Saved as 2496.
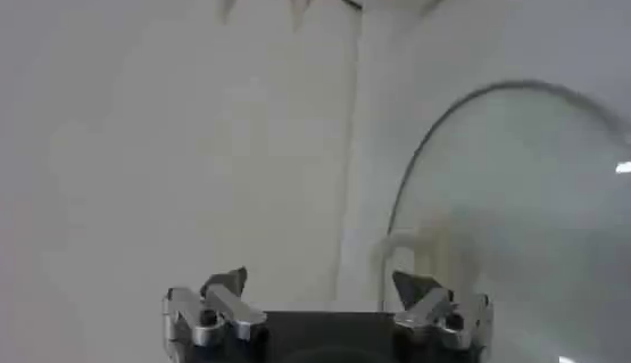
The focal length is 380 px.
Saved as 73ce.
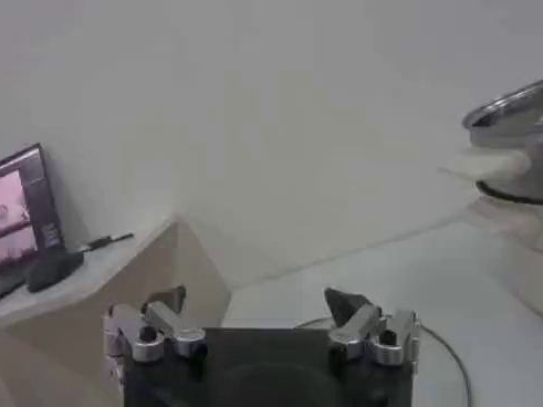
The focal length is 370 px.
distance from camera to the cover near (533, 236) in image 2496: 21.0cm
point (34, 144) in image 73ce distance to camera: 76.8cm
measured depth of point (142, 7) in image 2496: 55.3cm
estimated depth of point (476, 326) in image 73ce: 44.3cm
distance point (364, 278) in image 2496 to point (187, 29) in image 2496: 44.7cm
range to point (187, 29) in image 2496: 56.3cm
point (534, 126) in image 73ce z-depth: 31.9cm
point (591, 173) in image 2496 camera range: 17.9cm
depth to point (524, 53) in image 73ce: 63.2cm
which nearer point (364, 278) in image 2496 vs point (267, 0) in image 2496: Point (364, 278) in image 2496
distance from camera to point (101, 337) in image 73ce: 86.8cm
